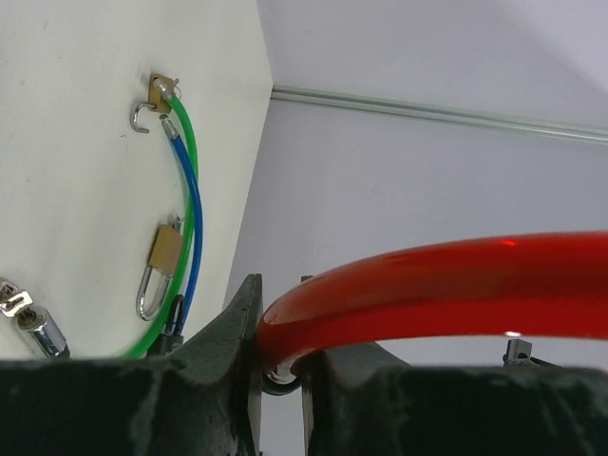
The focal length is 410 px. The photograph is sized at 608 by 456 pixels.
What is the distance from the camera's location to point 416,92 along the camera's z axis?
945mm

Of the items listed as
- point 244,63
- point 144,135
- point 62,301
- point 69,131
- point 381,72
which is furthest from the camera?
point 381,72

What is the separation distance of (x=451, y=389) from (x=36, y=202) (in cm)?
31.9

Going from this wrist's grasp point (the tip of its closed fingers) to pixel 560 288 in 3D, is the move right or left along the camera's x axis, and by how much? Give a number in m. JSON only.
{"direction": "right", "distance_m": 0.039}

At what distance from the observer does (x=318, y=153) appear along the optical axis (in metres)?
0.99

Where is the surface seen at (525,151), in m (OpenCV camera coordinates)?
(0.515, -0.178, 0.972)

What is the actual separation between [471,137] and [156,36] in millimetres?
799

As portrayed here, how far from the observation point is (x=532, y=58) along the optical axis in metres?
0.78

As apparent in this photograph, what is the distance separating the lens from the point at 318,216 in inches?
37.59

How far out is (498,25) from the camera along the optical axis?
0.72 metres

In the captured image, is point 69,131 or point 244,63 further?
point 244,63

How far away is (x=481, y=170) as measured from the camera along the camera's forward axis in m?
0.96

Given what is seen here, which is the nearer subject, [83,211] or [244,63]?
[83,211]

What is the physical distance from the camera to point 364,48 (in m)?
0.83

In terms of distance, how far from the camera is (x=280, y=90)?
3.346 ft

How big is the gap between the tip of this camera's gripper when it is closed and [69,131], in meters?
0.25

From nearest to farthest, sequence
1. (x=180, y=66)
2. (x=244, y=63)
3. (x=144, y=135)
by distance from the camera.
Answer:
(x=144, y=135) < (x=180, y=66) < (x=244, y=63)

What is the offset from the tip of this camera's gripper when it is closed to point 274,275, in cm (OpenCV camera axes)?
(-6.1, 8.9, 77.4)

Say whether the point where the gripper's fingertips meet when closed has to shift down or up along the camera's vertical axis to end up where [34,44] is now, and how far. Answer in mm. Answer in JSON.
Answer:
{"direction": "up", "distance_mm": 137}

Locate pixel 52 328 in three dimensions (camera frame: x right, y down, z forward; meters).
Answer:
(-0.183, 0.073, 0.289)

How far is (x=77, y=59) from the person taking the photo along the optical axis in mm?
295

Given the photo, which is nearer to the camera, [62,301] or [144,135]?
[62,301]

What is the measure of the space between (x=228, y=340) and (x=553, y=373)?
6.4cm

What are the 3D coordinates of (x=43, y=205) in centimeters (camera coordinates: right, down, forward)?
(-18.8, -1.6, 28.6)

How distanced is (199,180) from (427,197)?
0.57 meters

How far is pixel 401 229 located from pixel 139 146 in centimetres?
66.3

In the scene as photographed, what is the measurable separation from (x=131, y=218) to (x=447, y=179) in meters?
0.76
